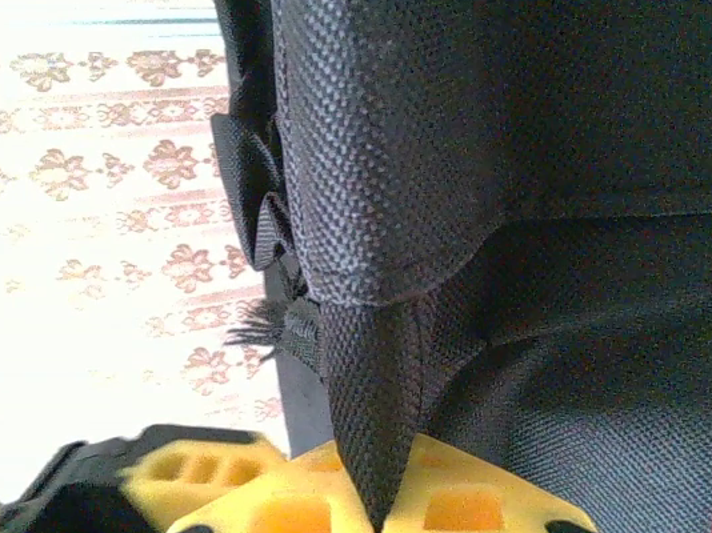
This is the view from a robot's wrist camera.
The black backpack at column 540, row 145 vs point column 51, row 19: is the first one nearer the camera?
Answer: Yes
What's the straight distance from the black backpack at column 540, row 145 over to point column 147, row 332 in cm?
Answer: 67.7
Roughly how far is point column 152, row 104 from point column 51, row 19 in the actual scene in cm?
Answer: 15.1
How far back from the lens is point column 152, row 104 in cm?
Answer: 70.0
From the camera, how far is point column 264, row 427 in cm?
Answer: 73.3
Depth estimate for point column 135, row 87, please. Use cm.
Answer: 69.5
